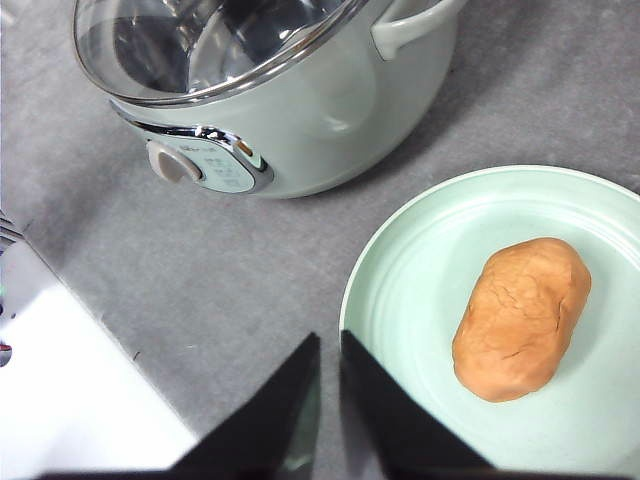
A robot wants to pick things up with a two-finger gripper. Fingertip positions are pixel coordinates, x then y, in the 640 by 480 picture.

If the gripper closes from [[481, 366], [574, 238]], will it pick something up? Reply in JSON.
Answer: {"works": false, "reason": "finger_hits_object"}

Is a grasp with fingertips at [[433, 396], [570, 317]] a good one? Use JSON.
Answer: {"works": false, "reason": "finger_hits_object"}

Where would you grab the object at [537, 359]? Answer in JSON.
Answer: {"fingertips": [[455, 295], [592, 350]]}

